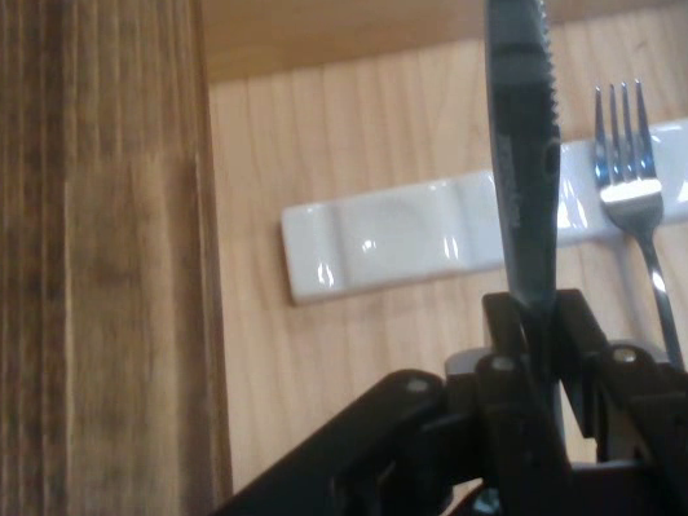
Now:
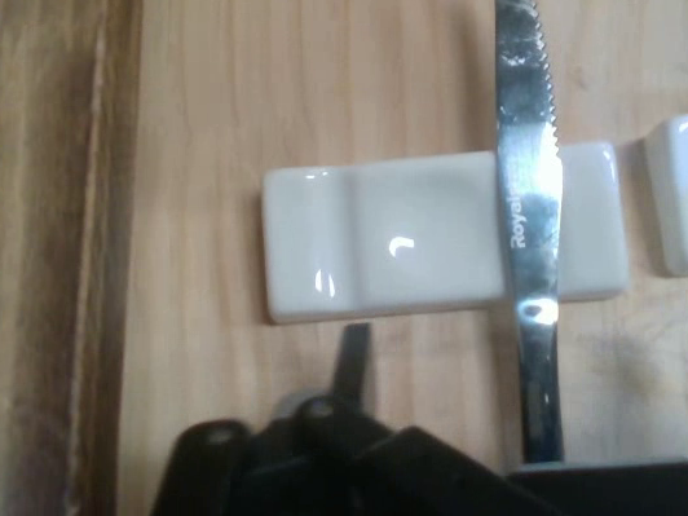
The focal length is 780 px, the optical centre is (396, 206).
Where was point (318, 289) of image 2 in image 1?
[322, 280]
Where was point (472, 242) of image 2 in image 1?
[414, 240]
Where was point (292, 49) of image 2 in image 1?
[291, 128]
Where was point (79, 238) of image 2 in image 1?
[199, 254]
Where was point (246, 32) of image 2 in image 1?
[259, 120]
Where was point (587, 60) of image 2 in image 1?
[481, 116]
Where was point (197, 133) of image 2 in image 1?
[234, 188]
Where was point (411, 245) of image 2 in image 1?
[376, 245]
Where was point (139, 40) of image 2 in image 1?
[211, 148]
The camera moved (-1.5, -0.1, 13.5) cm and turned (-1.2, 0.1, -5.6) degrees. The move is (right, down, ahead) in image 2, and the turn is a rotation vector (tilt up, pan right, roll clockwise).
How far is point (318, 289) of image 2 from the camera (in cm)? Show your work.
Match in image 1: (322, 280)
Lens distortion: small
Without the rotation = (322, 280) rotated by (1.2, -0.1, 5.6) degrees = (315, 256)
Parallax in y = 256 − 289 = -33 px
Pixels from centre = 256 − 206 = 50 px
Depth = (focal length × move down − pixels from centre × move ahead) ÷ parallax = (780 × (-0.1) − 50 × 13.5) ÷ (-33) = (-78 − 675) ÷ (-33) = -753 ÷ (-33) = 22.8 cm
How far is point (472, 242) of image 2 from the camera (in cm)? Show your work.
Match in image 1: (414, 240)
Lens distortion: small
Without the rotation = (414, 240) rotated by (1.2, -0.1, 5.6) degrees = (410, 225)
Parallax in x = 410 − 472 = -62 px
Pixels from centre = 410 − 396 = 14 px
Depth = (focal length × move right − pixels from centre × move ahead) ÷ parallax = (780 × (-1.5) − 14 × 13.5) ÷ (-62) = (-1170 − 189) ÷ (-62) = -1359 ÷ (-62) = 21.9 cm
